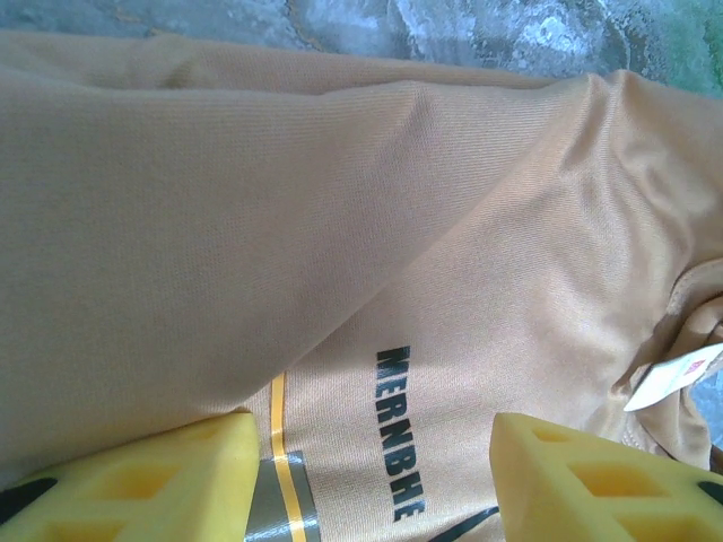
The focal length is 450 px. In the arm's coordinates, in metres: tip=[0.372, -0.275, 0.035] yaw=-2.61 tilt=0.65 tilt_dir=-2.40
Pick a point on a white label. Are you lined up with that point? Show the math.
White label: pixel (653, 388)
Where the gripper would land if lowered vertically: (352, 419)
Error right in the image ≈ 0.127 m
Error up in the image ≈ -0.034 m, after correcting for the viewing angle (in raw pixels, the point is above the landing spot)
Image right, in the arm's axes = (cos(yaw), sin(yaw)) = (cos(-2.61), sin(-2.61)) = (-0.862, -0.507)
Image up, in the arm's axes = (-sin(yaw), cos(yaw)) = (0.507, -0.862)
Move = error right · image right + error up · image up = 0.127 · (-0.862, -0.507) + (-0.034) · (0.507, -0.862) = (-0.127, -0.035) m
Goal = tip + move = (0.372, -0.275) + (-0.127, -0.035) = (0.245, -0.310) m
Length of the move = √((-0.127)² + (-0.035)²) = 0.132 m
Lined up (within 0.02 m)? 0.132 ≥ 0.02, so no
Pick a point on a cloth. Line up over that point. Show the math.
Cloth: pixel (375, 254)
Where the gripper would land if lowered vertically: (352, 419)
Error right in the image ≈ 0.006 m
Error up in the image ≈ 0.037 m
Image right, in the arm's axes = (cos(yaw), sin(yaw)) = (cos(-2.61), sin(-2.61)) = (-0.862, -0.507)
Image up, in the arm's axes = (-sin(yaw), cos(yaw)) = (0.507, -0.862)
Move = error right · image right + error up · image up = 0.006 · (-0.862, -0.507) + 0.037 · (0.507, -0.862) = (0.014, -0.035) m
Goal = tip + move = (0.372, -0.275) + (0.014, -0.035) = (0.386, -0.310) m
Length of the move = √(0.014² + (-0.035)²) = 0.038 m
Lined up already (within 0.02 m)? 0.038 ≥ 0.02, so no
